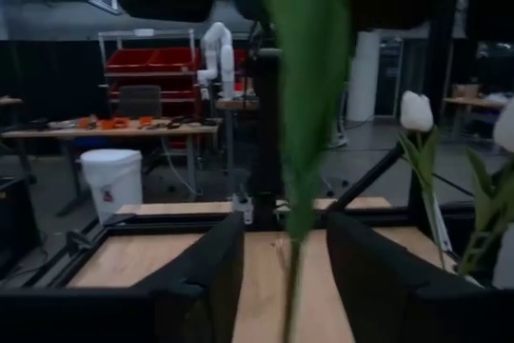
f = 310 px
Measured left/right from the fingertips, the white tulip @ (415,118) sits 16.4 cm right.
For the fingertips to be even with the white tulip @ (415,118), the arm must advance 25.4 cm.
